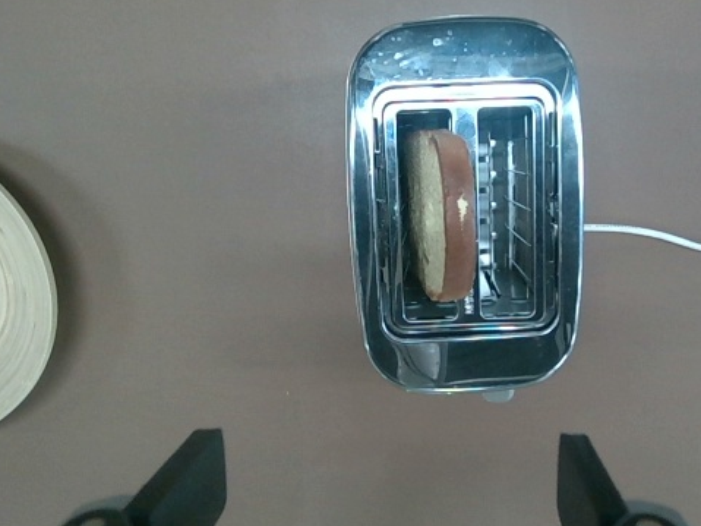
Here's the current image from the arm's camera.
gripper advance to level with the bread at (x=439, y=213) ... 6.8 in.
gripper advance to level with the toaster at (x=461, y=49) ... 8.4 in.
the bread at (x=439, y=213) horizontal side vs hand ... Right.
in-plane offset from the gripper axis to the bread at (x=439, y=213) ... Right by 0.6 in, up by 2.2 in.
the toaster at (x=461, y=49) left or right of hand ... Right.
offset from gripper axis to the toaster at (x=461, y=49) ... Right by 1.2 in, up by 6.2 in.
